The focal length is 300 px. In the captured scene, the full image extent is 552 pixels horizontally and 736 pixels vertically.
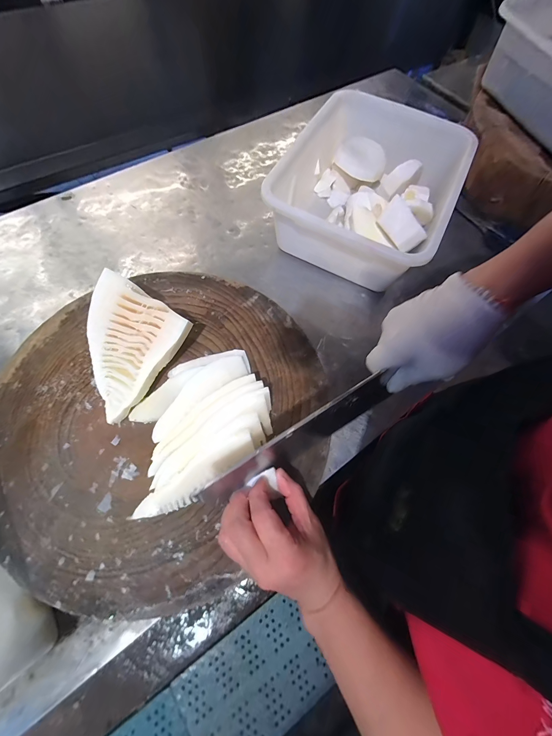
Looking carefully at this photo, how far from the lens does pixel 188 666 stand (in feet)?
3.023

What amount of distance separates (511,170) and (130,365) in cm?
77.8

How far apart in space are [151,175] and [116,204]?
114 millimetres

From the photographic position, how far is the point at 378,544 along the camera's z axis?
0.265 metres

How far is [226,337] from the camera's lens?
40.7 cm

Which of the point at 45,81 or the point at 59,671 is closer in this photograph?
the point at 59,671

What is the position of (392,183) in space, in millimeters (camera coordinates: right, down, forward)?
(232, -367, 590)

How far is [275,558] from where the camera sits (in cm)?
24.5

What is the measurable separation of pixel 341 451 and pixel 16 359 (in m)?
0.460

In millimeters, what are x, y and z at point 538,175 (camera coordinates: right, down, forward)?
(504, -369, 570)

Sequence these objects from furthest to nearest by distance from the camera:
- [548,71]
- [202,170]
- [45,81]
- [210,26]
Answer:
[45,81], [210,26], [202,170], [548,71]

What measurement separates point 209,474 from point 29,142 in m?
1.818

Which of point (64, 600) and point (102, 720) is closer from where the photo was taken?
point (64, 600)

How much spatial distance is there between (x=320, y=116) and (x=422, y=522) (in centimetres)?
68.5

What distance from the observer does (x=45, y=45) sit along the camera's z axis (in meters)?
1.027

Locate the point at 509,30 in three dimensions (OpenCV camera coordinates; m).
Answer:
(0.420, -0.605, 0.534)

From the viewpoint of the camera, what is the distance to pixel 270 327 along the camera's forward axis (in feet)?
1.357

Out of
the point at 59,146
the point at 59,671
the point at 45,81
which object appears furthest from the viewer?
the point at 59,146

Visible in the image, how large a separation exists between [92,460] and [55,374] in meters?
0.124

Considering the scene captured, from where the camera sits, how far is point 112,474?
0.330 meters

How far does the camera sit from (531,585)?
15.2cm

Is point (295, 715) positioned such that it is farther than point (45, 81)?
No

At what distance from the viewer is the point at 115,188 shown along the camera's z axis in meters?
0.654
